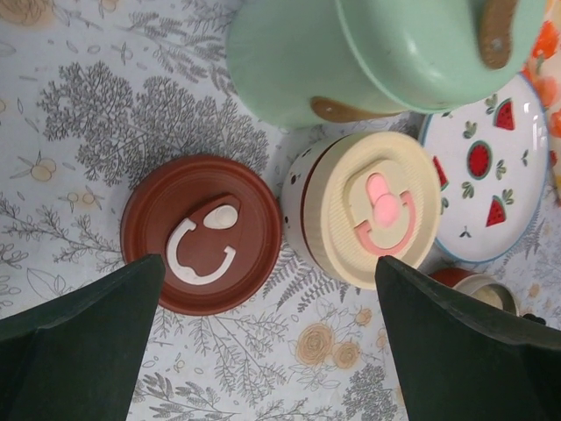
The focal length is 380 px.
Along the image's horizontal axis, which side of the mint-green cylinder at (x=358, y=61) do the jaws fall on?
Left.
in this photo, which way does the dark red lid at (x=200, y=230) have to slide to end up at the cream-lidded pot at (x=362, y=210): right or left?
Right.
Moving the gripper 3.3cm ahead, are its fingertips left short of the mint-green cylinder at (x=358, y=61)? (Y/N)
Y.
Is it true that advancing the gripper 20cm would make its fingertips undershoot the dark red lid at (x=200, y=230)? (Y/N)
N.
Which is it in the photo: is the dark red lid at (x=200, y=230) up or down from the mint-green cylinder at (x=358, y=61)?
Down.
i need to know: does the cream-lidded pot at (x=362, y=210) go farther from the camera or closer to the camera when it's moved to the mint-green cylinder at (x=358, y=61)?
Closer.
